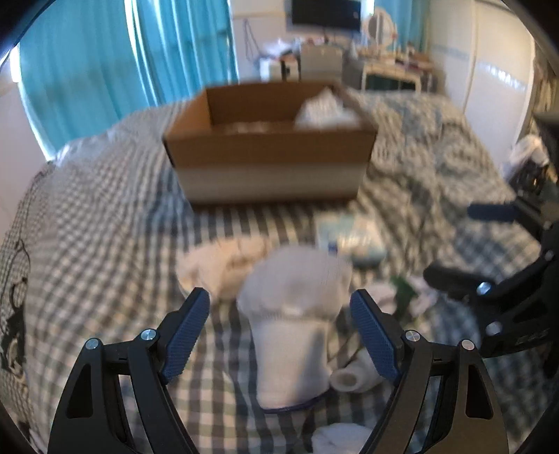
**The rolled white sock seen at (293, 335) or the checked bed seen at (105, 227): which one is farther away from the camera?**
the checked bed

**For this image, determine the depth of point (364, 286).**
0.192 metres

**checking depth order, point (295, 338) or the cardboard box seen at (269, 154) nearer the camera?**
point (295, 338)

**Say which is nearer to the lens: point (307, 219) or point (193, 164).**
point (193, 164)

**Next: depth of point (159, 222) minus depth of point (346, 353).**
0.108 metres

